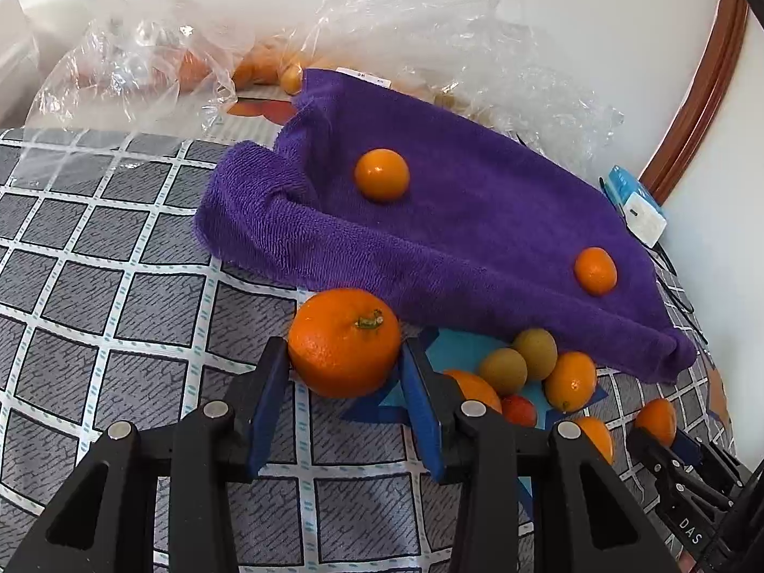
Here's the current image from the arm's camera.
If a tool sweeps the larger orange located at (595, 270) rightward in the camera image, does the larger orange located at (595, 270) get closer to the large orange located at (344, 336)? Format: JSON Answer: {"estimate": "no"}
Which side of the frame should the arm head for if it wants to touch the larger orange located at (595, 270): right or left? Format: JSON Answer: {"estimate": "right"}
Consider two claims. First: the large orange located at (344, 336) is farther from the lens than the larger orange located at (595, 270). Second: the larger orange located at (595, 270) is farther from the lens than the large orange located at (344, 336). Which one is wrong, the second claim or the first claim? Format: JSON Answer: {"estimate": "the first claim"}
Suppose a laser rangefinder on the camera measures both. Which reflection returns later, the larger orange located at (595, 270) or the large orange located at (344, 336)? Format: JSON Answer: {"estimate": "the larger orange"}
